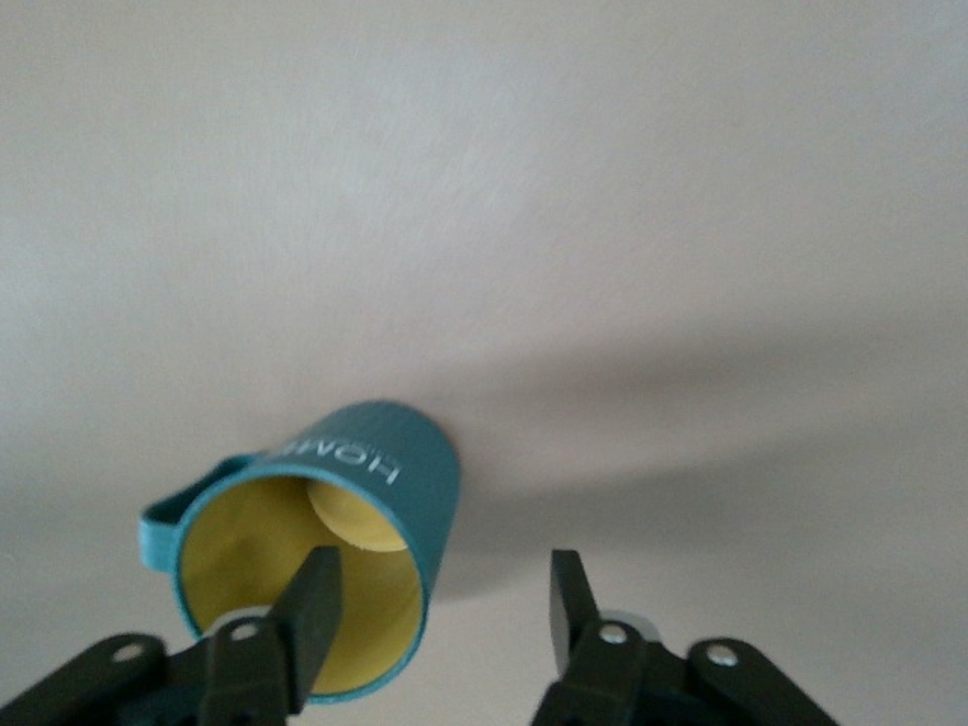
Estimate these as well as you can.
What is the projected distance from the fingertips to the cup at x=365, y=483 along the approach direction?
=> Roughly 2.4cm ahead of the tips.
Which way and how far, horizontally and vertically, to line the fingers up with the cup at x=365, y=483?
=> Move 2.8cm to the left and 2.0cm up to align with the cup at x=365, y=483.
